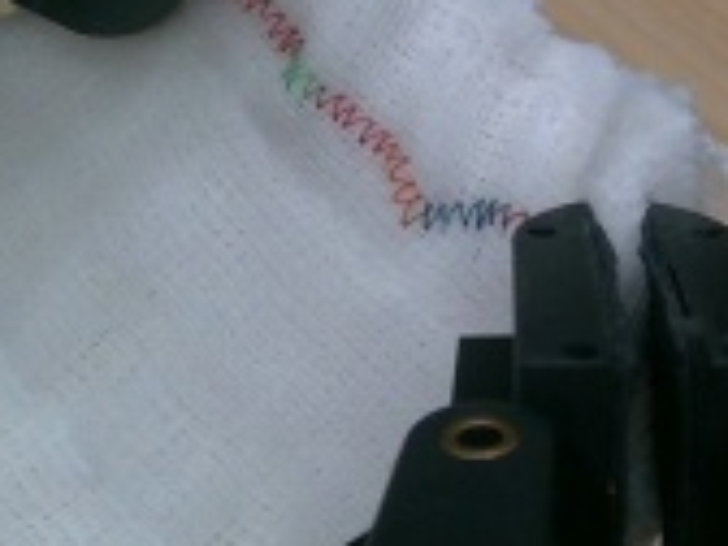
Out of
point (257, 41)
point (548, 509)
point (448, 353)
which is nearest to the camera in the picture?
point (548, 509)

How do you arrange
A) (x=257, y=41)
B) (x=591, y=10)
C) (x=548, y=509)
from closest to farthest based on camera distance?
(x=548, y=509)
(x=257, y=41)
(x=591, y=10)

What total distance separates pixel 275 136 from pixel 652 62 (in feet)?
0.414

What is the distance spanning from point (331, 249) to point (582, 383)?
4.9 cm

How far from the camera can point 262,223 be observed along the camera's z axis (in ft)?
0.395

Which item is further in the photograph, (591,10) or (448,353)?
(591,10)

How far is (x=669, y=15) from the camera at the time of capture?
0.733 ft

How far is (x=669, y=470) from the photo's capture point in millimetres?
79

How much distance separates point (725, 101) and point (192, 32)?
0.133m

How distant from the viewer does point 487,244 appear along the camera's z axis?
105 millimetres

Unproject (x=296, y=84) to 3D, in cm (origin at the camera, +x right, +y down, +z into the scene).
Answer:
(-0.8, -2.4, 12.2)

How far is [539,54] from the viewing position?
0.378ft

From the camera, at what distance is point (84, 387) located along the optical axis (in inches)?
4.87

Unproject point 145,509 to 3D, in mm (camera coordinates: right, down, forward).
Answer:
(-24, 26, 113)

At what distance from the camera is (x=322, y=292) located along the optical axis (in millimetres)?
114

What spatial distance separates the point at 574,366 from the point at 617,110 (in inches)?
1.78

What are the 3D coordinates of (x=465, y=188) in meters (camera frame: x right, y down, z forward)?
(0.012, -0.010, 0.108)

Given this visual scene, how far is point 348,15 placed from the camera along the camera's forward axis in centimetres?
11.9

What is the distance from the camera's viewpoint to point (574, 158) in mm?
104

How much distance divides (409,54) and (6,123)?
0.198 ft

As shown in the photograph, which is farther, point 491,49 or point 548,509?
point 491,49

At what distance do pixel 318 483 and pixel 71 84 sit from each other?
0.069 m

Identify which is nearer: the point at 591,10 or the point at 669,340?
the point at 669,340
